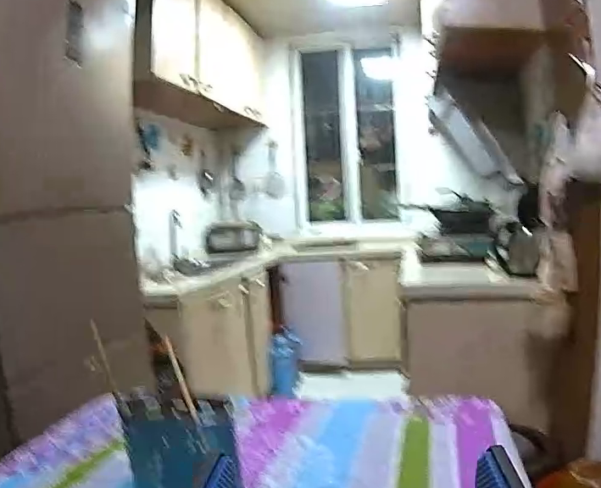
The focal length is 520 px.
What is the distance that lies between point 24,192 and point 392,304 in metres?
2.433

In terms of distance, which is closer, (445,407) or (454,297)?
(445,407)

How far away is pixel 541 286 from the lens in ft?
4.822

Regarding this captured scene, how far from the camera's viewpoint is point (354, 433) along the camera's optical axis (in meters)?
0.752

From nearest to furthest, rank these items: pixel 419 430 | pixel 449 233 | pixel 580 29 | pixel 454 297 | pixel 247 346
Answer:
pixel 419 430
pixel 580 29
pixel 454 297
pixel 449 233
pixel 247 346

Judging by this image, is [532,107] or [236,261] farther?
[236,261]

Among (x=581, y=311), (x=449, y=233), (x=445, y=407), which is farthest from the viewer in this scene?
(x=449, y=233)

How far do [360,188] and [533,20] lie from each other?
7.489ft

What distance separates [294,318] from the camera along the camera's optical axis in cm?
329.8

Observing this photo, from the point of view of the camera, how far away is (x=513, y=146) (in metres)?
2.185

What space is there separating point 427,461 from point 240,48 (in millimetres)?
2937

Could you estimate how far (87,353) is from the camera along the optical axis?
1216mm

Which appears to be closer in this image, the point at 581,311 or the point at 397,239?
the point at 581,311

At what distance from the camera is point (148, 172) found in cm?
278.8

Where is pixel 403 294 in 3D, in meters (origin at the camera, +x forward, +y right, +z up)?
(1.711, 0.343, -0.166)

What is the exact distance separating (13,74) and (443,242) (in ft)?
5.909

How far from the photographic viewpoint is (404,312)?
1737mm

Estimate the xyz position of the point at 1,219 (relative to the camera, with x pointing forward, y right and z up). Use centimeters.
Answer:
(97.7, -63.3, 7.3)

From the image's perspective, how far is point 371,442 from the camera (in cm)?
71.6

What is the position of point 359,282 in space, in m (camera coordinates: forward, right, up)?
(3.176, 0.362, -0.235)

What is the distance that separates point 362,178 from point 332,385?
1534 mm

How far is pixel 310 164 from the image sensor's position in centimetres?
381.5

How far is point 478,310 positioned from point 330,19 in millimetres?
2483
